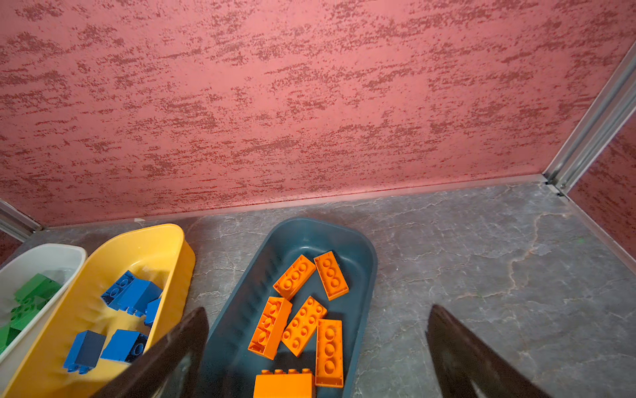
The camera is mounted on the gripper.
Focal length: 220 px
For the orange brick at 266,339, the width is 0.036 m.
